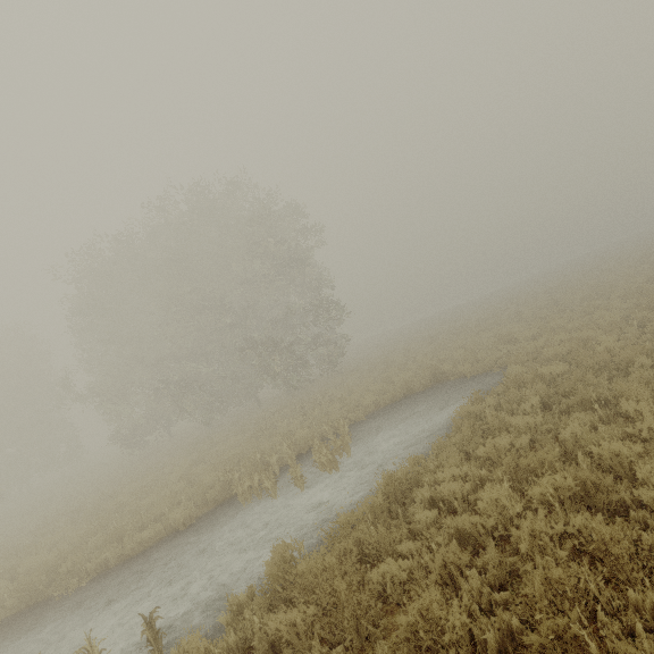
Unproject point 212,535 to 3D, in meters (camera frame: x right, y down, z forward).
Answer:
(-3.01, 5.46, 9.70)

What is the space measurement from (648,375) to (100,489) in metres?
25.6

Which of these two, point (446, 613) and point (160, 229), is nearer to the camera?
point (446, 613)

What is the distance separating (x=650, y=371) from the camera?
24.1 feet

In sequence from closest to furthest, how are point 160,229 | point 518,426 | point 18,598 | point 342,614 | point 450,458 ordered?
point 342,614 → point 450,458 → point 518,426 → point 18,598 → point 160,229

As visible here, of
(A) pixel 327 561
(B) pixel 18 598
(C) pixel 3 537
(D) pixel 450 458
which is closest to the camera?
(A) pixel 327 561

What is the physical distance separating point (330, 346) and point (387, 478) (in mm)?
20269

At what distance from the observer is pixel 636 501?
4787mm

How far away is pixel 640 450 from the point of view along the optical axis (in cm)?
516

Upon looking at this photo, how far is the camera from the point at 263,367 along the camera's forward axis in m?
21.8

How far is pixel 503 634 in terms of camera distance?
150 inches

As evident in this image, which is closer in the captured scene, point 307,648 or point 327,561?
point 307,648

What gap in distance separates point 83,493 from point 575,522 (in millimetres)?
25308

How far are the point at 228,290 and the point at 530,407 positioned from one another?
2313 centimetres

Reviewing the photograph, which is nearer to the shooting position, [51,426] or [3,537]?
[3,537]

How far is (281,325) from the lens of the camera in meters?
25.4

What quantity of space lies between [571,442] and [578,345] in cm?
619

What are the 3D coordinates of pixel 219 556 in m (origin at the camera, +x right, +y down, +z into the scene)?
(-2.47, 5.26, 8.47)

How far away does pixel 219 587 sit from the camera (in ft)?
23.8

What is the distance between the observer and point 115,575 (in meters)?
9.62
